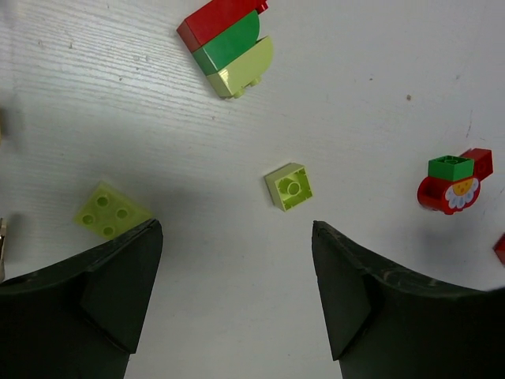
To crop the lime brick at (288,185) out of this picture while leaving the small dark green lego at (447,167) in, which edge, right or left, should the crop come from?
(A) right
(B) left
(B) left
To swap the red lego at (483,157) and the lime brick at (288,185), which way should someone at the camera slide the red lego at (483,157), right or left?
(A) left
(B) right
(A) left
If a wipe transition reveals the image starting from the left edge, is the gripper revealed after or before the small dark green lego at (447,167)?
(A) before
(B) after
(A) before
